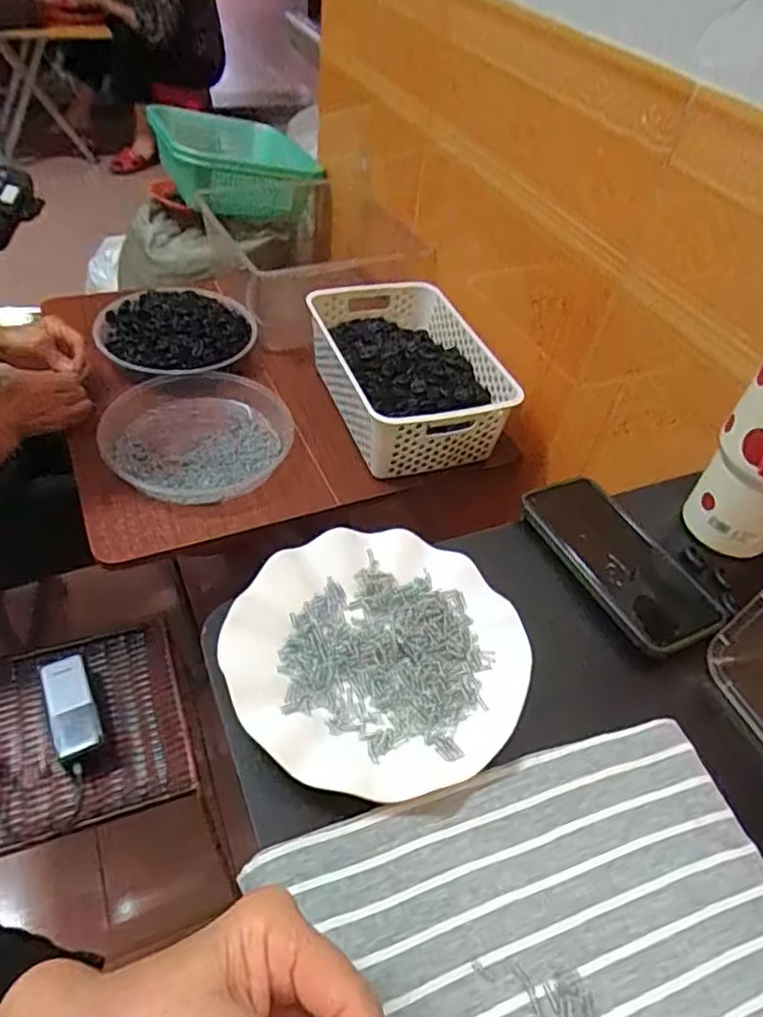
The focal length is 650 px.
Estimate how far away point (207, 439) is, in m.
0.825
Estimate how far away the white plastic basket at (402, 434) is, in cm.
90.1
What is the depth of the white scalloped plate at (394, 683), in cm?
40.6
